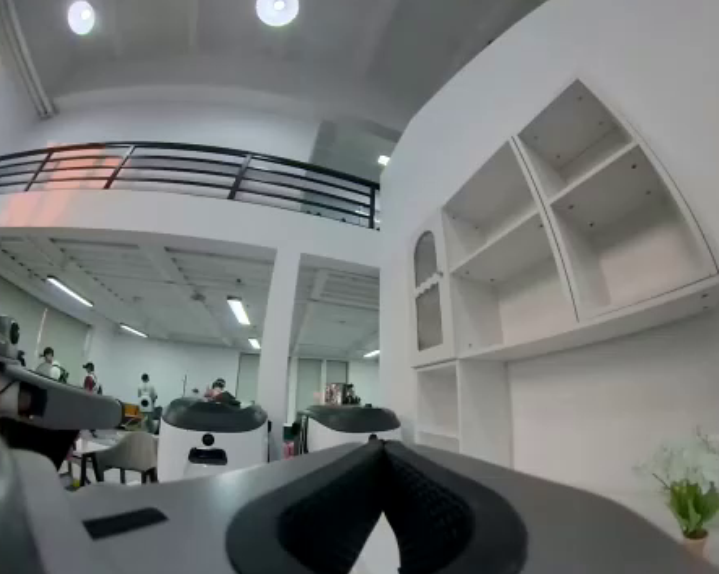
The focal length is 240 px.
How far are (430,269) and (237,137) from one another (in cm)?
382.4

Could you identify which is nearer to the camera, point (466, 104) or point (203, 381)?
point (466, 104)

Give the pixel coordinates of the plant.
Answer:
[692,484]

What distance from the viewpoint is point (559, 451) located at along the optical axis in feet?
1.63

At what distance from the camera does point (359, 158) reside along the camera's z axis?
3997 millimetres

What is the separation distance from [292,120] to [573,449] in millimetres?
4960

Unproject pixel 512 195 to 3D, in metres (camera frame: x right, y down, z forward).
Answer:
(0.602, -0.391, 0.871)

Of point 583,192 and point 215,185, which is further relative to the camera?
point 215,185

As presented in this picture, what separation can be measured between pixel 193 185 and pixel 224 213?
0.90m

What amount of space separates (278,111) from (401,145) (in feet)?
7.96

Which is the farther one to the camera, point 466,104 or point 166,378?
point 166,378

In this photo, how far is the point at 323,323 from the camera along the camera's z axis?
5.04 meters

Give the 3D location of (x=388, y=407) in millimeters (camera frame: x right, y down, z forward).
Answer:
(215, 934, 1739)

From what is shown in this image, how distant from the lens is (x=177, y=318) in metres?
4.92

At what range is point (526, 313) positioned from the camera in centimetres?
76.8

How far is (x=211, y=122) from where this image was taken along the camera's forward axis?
3277mm

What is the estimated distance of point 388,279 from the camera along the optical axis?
2.25m

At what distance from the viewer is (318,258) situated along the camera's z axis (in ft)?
7.96
